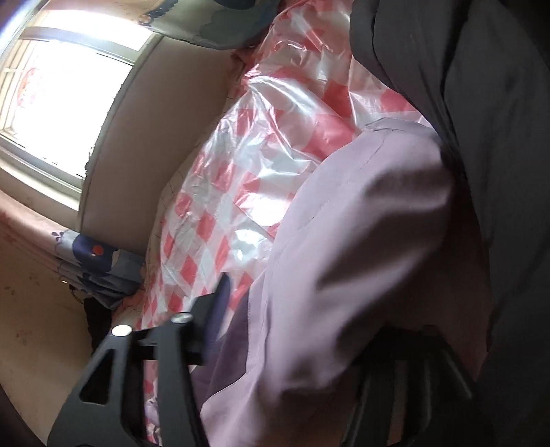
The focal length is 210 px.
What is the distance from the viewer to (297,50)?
0.22 m

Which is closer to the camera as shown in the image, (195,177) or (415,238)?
(415,238)

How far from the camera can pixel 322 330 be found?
0.06 metres

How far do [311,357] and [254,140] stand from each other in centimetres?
26.9

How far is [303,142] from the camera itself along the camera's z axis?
0.20 meters

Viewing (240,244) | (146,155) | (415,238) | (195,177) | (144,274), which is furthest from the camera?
(144,274)

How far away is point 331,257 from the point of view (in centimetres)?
6.2

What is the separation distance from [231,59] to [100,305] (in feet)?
4.07

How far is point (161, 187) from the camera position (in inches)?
27.08

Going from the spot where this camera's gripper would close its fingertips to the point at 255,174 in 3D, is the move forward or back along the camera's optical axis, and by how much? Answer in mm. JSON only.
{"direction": "forward", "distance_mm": 126}

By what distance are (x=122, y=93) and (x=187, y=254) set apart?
60.5 cm

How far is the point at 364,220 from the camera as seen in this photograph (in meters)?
0.06

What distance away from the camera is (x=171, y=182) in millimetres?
654

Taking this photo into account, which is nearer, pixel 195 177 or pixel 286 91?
pixel 286 91

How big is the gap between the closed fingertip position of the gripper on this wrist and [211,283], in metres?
0.20

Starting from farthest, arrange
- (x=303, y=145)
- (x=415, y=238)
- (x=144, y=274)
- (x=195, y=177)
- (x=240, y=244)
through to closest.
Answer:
1. (x=144, y=274)
2. (x=195, y=177)
3. (x=240, y=244)
4. (x=303, y=145)
5. (x=415, y=238)

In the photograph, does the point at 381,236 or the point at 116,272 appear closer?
the point at 381,236

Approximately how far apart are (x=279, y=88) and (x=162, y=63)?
562 mm

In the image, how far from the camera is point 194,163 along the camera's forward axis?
443 millimetres

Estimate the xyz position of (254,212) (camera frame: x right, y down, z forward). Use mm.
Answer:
(-22, -17, 242)

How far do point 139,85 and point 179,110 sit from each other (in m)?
0.18

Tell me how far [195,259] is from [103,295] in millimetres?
766

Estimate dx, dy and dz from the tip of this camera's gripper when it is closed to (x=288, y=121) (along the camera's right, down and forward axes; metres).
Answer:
(0.016, -0.154, 0.086)

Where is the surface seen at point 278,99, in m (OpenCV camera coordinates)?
(0.006, -0.162, 0.236)

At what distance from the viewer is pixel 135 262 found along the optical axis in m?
0.75

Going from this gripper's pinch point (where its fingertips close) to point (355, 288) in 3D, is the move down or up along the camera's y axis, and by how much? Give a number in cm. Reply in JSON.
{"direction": "up", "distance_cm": 1.9}

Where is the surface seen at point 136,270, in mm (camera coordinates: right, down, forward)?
(-570, 177, 736)
